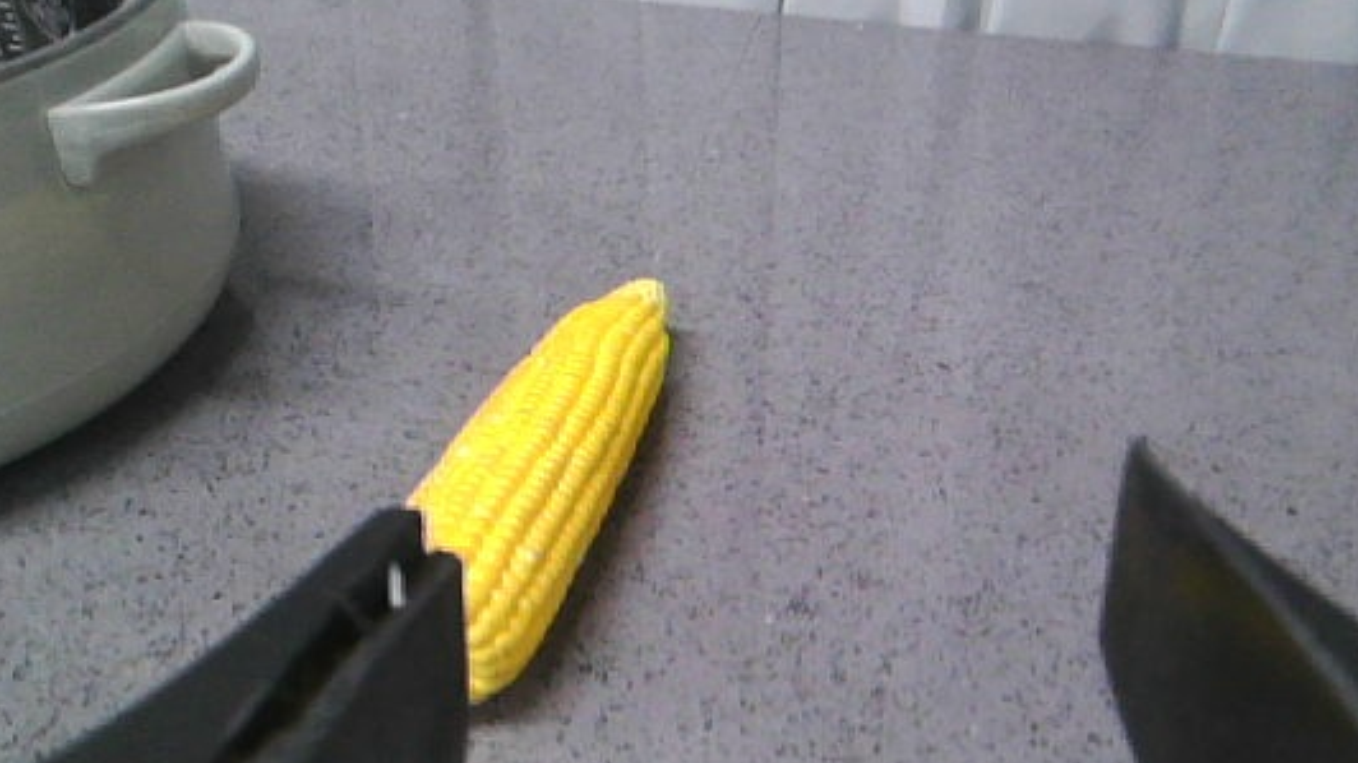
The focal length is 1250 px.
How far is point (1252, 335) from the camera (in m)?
0.500
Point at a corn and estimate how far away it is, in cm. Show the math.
Location: (514, 501)
Edges: (457, 437), (606, 511)
Size in pixels = √((606 − 457)² + (511 − 437)²) = 166 px
Real size ≈ 4.7 cm
Distance = focal length × real size ÷ size in pixels = 1250 × 4.7 ÷ 166 = 35.4 cm
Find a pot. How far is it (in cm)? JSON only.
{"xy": [88, 185], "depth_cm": 36.9}
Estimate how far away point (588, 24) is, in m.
0.759
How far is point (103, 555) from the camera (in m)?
0.375
